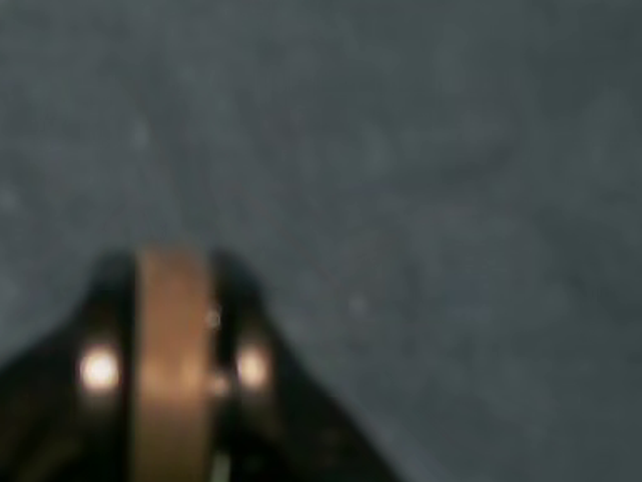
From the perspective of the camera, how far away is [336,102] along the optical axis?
0.451 ft

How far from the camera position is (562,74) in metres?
0.143

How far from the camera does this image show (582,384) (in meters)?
0.135

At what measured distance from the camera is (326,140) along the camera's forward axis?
0.136 metres

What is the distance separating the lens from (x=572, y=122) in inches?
5.62

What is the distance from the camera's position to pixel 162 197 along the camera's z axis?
130 millimetres

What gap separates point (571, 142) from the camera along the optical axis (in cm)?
14.2

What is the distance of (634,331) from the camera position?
0.139m
